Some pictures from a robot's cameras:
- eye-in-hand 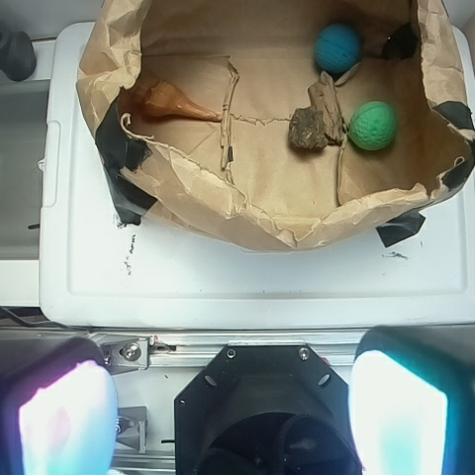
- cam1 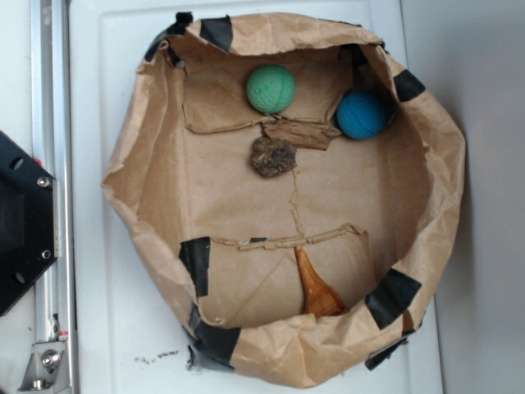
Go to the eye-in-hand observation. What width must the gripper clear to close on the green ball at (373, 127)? 3.8 cm
